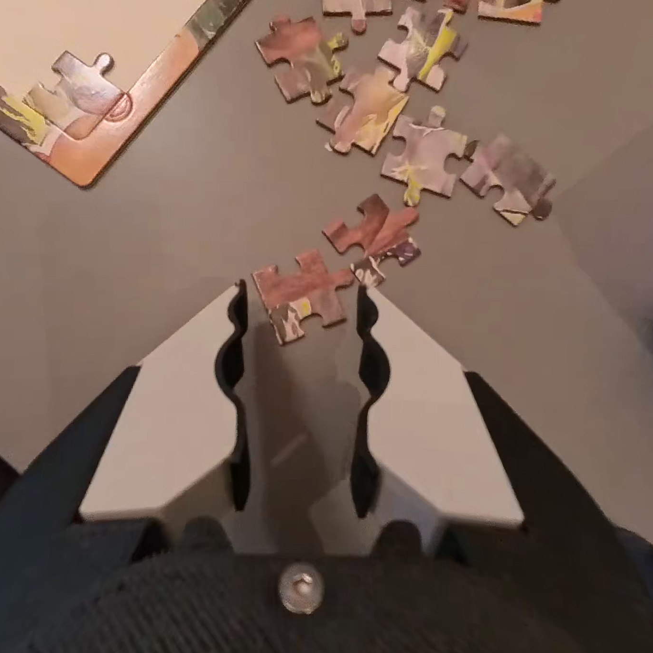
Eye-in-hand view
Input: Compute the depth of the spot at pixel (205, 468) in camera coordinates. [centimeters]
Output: 6.8cm.
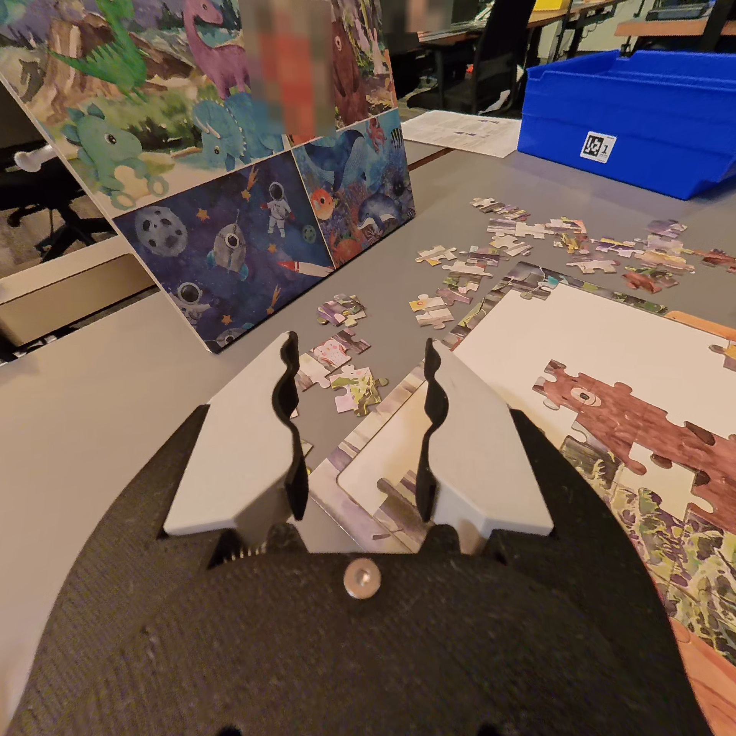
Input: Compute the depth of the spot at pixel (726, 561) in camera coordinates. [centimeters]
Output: 14.8cm.
